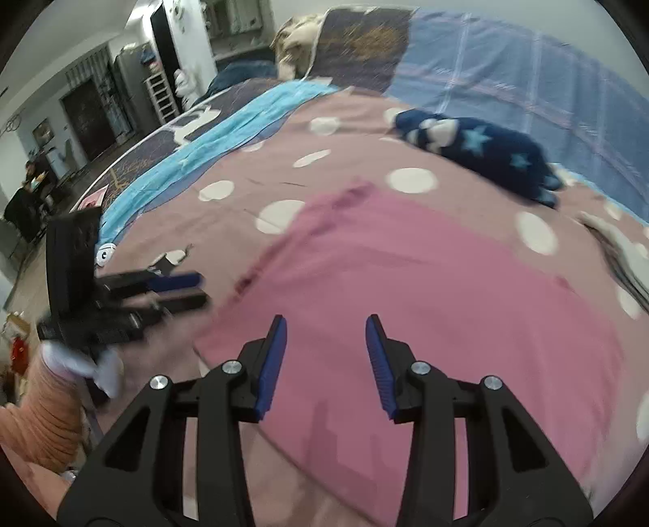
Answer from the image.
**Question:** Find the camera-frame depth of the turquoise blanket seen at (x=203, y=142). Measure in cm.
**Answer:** 53.0

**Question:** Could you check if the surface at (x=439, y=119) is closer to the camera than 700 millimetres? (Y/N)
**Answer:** Y

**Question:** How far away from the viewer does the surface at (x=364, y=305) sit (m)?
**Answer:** 0.216

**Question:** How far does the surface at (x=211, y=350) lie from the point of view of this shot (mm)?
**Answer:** 203

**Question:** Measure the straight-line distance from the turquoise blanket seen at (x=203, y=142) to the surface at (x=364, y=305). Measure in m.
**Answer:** 0.573

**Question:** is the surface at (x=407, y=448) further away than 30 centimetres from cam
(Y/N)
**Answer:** N

